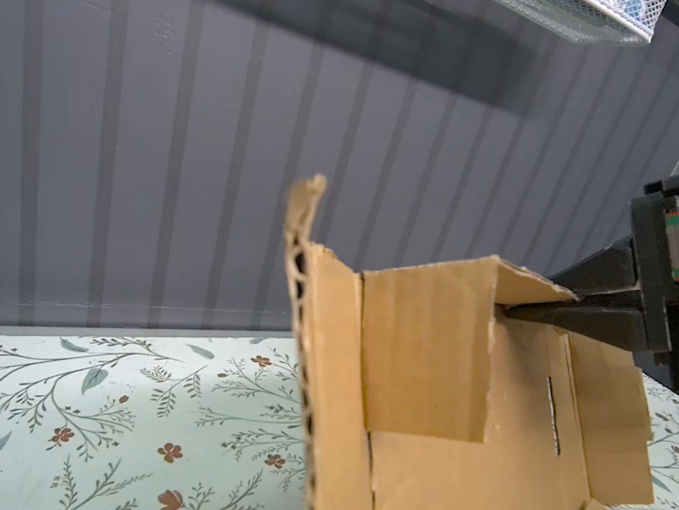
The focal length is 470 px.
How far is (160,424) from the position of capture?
0.332 metres

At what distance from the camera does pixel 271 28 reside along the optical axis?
0.433 m

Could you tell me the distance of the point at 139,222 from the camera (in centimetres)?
43.8

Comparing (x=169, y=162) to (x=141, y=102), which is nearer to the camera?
(x=141, y=102)

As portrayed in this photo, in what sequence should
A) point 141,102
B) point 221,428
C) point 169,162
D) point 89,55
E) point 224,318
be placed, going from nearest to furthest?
1. point 221,428
2. point 89,55
3. point 141,102
4. point 169,162
5. point 224,318

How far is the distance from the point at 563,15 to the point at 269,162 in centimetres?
29.9

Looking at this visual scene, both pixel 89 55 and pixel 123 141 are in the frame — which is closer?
pixel 89 55

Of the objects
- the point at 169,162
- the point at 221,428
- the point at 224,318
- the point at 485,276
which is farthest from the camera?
the point at 224,318

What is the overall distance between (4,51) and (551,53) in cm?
54.9

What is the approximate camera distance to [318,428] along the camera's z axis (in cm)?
8.7

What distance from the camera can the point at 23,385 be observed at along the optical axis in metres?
0.325

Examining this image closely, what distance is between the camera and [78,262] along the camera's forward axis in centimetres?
42.5

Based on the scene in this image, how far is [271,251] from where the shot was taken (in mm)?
512

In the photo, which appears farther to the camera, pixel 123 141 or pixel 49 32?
pixel 123 141

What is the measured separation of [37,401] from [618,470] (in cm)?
42.0

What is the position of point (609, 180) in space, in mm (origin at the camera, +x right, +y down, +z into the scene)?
(391, -97, 725)

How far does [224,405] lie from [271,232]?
0.189 metres

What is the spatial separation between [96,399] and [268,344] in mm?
180

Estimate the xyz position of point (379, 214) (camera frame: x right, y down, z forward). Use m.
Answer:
(0.045, -0.041, 0.560)

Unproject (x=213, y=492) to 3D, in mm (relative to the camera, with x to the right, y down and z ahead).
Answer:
(-83, 145, 292)

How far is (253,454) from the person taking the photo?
0.333m

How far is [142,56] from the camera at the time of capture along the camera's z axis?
1.292 feet

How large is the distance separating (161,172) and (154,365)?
6.40 inches
